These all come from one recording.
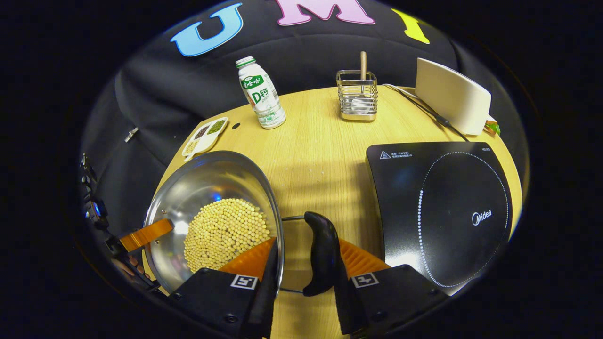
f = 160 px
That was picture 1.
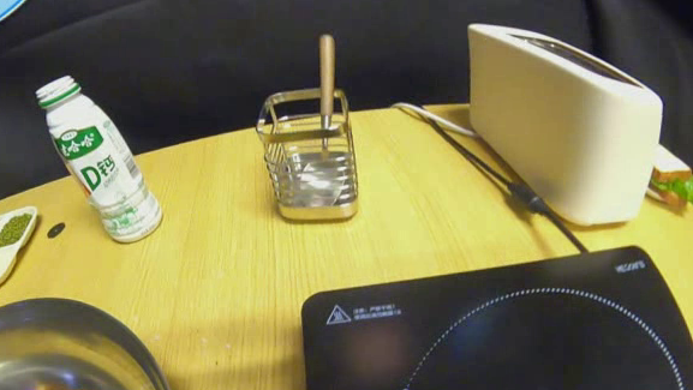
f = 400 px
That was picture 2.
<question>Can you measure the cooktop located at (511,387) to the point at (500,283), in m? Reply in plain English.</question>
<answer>Best guess: 0.074 m.</answer>
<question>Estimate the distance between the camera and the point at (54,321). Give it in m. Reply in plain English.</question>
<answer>About 0.174 m.</answer>
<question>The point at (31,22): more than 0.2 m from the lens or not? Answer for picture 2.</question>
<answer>Yes</answer>
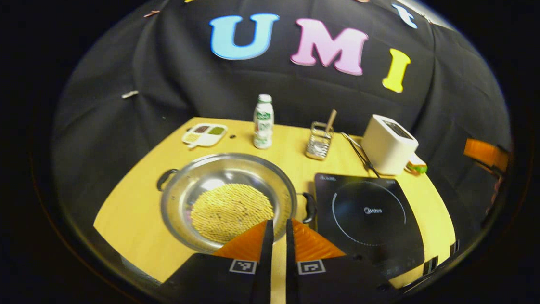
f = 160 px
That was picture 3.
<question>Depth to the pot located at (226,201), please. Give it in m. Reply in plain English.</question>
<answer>It's roughly 0.336 m from the lens.</answer>
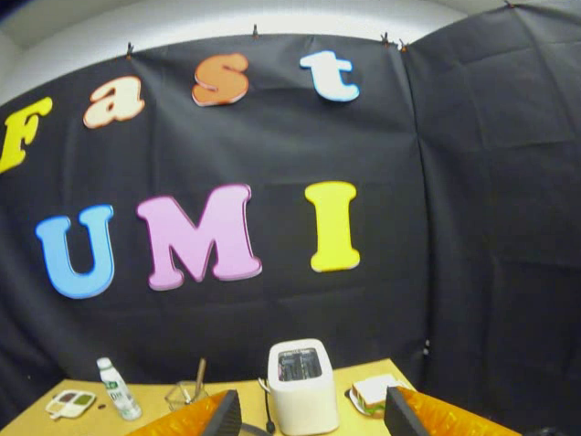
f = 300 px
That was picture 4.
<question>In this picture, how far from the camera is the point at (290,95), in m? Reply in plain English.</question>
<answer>0.968 m, roughly.</answer>
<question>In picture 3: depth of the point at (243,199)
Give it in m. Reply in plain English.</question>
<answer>Approximately 0.349 m.</answer>
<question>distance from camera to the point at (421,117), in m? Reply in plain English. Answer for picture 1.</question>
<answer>Depth: 0.245 m.</answer>
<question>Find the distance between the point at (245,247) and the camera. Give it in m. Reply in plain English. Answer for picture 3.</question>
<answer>0.086 m, roughly.</answer>
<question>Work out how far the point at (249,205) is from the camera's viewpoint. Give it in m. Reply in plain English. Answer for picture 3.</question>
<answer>0.333 m from the camera.</answer>
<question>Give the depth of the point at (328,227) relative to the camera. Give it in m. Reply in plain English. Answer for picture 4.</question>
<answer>Approximately 0.930 m.</answer>
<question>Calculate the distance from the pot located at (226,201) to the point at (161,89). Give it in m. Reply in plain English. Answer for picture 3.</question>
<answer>I'd say 0.790 m.</answer>
